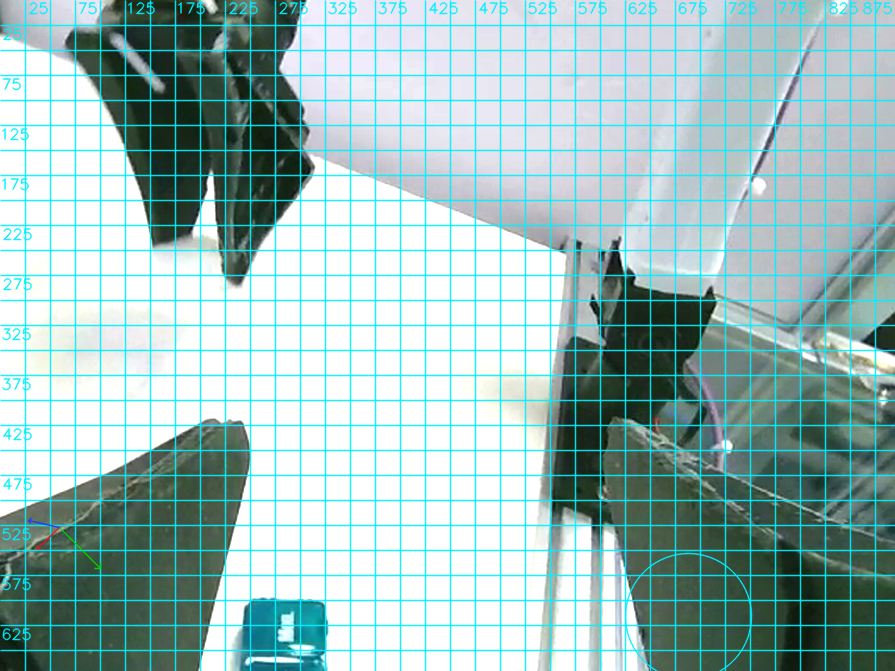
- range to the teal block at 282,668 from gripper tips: 20.4 centimeters
